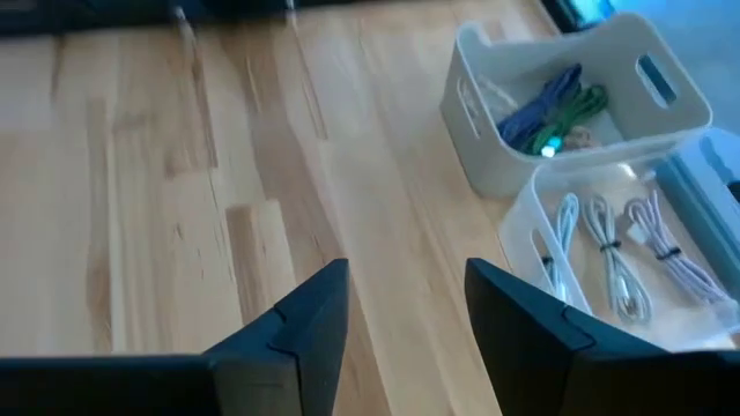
The axial distance from the jaws to the white bin at pixel [574, 104] is 0.282 meters.
For a straight-on approach to the white bin at pixel [574, 104], shift the end effector 0.181 meters to the right and 0.023 meters up.
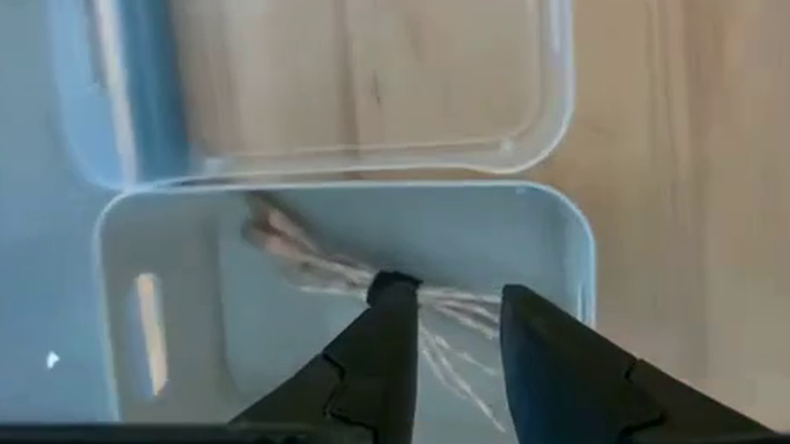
The axial distance from the jaws to the white bin at pixel [161, 339] is 0.134 meters.
For a straight-on approach to the white bin at pixel [161, 339], shift the end effector 0.127 meters to the left and 0.086 meters down.
